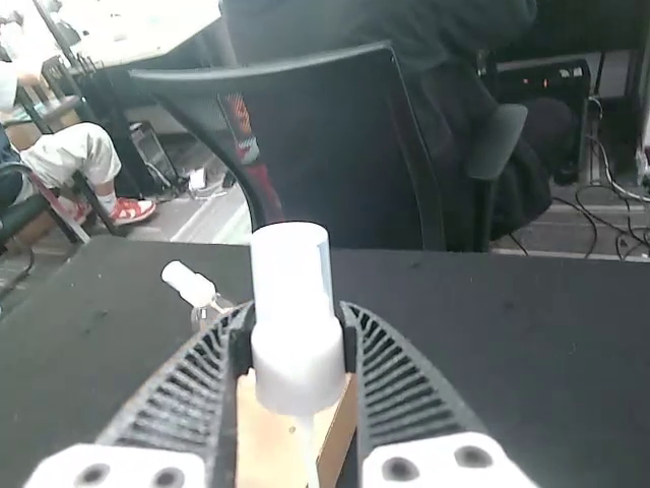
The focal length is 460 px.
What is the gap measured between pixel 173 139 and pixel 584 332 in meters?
2.447

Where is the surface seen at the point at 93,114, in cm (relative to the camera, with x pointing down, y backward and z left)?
(-52.7, -195.8, 95.2)

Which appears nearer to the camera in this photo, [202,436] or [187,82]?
[202,436]

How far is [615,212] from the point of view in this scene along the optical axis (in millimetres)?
1309

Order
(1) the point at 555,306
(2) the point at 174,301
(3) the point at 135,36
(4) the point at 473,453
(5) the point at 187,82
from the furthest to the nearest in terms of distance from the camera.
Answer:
(3) the point at 135,36
(5) the point at 187,82
(2) the point at 174,301
(1) the point at 555,306
(4) the point at 473,453

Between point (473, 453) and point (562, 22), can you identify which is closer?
point (473, 453)

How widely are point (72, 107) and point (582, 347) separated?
2.028m

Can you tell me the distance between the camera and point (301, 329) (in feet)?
0.386

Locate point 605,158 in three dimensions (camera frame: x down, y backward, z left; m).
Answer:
(-0.260, -1.490, -0.929)

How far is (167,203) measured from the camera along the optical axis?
217.1 centimetres

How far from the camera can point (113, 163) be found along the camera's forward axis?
6.221ft

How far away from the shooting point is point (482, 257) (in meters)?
0.450

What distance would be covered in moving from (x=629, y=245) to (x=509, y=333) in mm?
1068

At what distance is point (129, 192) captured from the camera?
2243 millimetres

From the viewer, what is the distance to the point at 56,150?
1.710m

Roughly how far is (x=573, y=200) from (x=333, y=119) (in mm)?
1092

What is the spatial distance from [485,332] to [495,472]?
0.336m

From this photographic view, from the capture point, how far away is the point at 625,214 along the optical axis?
4.253 feet

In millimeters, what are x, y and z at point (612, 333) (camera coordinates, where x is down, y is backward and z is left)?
(74, -359, -229)

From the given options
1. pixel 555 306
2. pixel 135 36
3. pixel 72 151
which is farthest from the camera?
pixel 135 36

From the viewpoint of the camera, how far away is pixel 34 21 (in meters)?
1.769

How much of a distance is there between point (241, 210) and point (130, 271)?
137.5 cm

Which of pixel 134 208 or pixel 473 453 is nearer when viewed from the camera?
pixel 473 453
